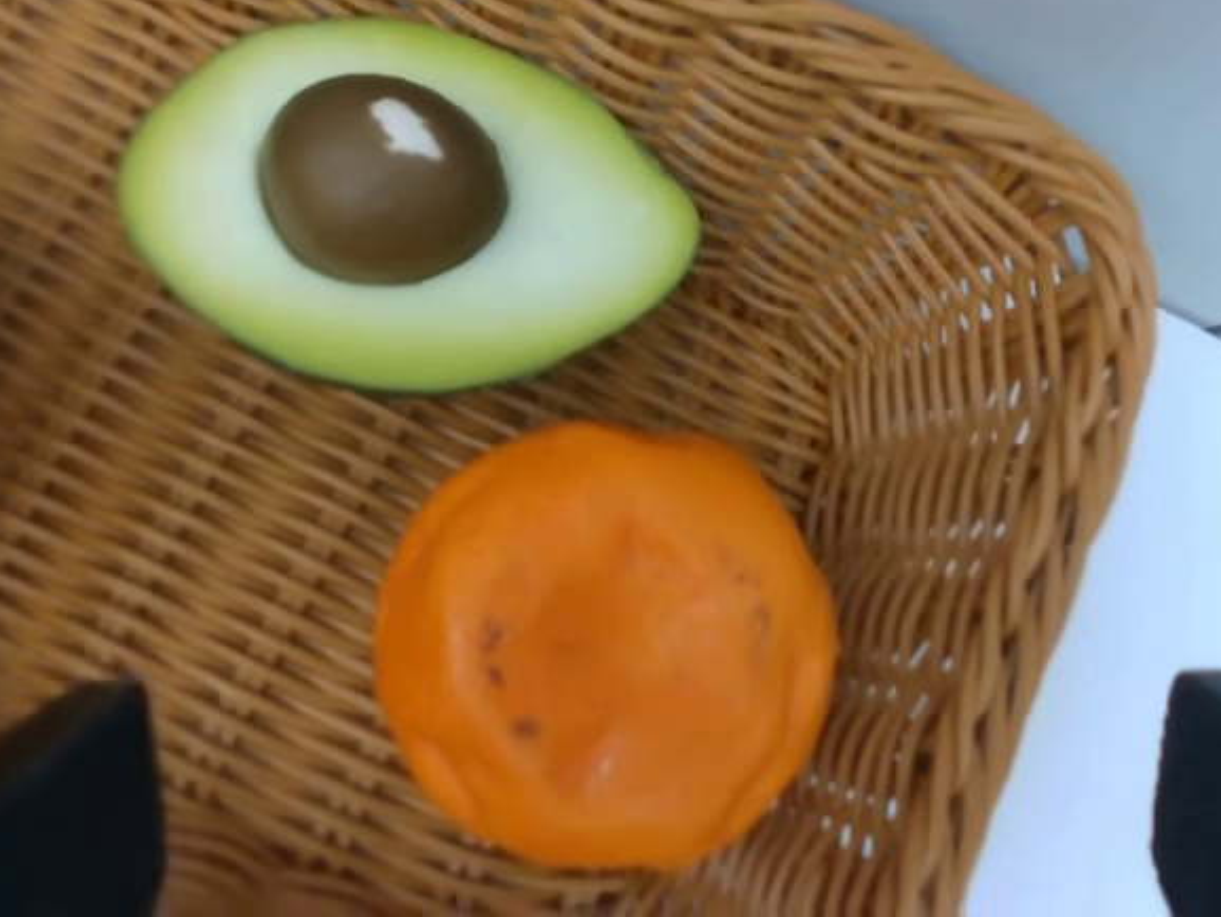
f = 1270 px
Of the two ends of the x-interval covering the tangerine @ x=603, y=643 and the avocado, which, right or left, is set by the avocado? left
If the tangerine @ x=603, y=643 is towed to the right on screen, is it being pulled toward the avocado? no
